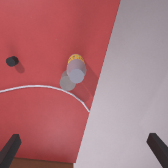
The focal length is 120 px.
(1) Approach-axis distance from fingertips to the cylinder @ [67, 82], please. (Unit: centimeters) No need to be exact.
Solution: approx. 25 cm
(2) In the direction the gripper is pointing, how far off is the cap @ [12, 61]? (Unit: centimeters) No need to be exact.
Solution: approx. 29 cm
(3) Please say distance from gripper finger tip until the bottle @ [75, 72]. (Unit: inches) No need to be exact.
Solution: approx. 7 in
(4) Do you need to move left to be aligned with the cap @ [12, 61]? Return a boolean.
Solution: true
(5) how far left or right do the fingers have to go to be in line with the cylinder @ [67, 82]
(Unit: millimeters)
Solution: 34 mm to the left
